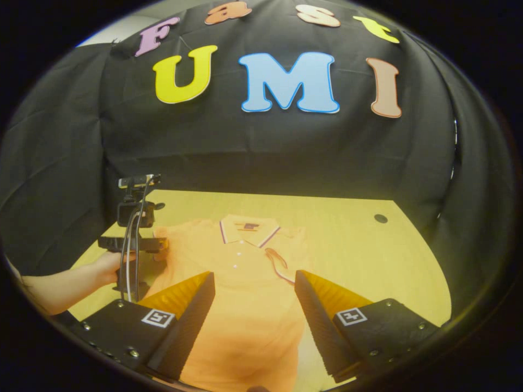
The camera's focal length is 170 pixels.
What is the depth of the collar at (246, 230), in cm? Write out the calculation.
Real size ≈ 15.0 cm
Opposite edges: (220, 228), (274, 234)
Apparent size = √((274 − 220)² + (234 − 228)²) = 54 px
Depth = focal length × real size ÷ apparent size = 170 × 15.0 ÷ 54 = 47.2 cm
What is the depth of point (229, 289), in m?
0.313
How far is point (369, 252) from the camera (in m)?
0.367
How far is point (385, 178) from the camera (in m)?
0.556
